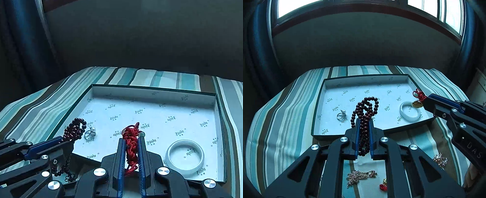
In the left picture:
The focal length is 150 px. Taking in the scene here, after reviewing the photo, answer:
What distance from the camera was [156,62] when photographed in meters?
0.73

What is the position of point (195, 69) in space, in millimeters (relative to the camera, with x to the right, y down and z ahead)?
(365, -152, 667)

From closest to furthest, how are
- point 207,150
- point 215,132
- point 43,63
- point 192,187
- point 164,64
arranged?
point 192,187, point 207,150, point 215,132, point 164,64, point 43,63

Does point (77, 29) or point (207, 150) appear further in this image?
point (77, 29)

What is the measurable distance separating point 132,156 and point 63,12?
89.3cm

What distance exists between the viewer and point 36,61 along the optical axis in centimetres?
74.3

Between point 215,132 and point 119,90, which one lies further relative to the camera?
point 119,90

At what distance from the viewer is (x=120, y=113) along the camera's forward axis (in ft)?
1.15

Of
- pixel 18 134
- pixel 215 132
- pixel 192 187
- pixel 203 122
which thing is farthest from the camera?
pixel 18 134

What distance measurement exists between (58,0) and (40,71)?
1.429 ft

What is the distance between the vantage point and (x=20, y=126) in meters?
0.38

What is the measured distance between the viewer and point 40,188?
0.209 feet

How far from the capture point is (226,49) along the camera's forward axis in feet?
1.77

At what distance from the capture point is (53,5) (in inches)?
27.78

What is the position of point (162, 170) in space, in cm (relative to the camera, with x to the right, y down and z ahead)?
(2.3, 4.0, 7.5)

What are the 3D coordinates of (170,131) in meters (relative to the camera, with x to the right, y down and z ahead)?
(0.098, 0.065, 0.281)

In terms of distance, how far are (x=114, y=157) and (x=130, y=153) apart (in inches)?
1.00

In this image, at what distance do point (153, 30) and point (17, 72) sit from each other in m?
0.78

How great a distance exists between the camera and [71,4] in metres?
0.68

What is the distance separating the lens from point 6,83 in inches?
29.60

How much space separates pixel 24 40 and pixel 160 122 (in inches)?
31.31

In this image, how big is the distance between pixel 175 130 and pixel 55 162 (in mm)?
229

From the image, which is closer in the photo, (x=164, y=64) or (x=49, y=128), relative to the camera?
(x=49, y=128)
